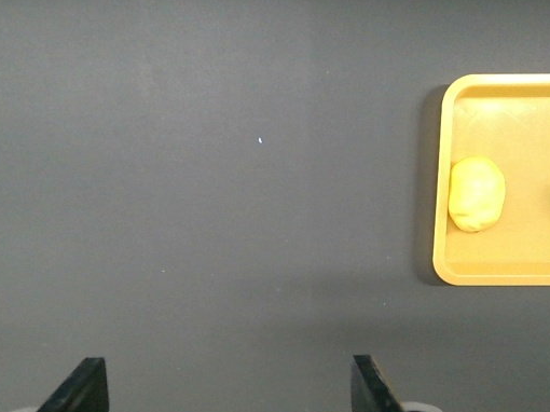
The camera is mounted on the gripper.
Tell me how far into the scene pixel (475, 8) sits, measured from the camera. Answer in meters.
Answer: about 0.538 m
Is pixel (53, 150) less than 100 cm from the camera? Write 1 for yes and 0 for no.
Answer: 1
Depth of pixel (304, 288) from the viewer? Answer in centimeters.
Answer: about 56.9 cm
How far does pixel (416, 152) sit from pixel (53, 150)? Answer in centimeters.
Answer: about 47.9 cm
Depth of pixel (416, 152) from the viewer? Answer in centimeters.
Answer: about 55.5 cm
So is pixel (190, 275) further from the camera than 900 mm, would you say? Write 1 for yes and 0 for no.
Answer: 0
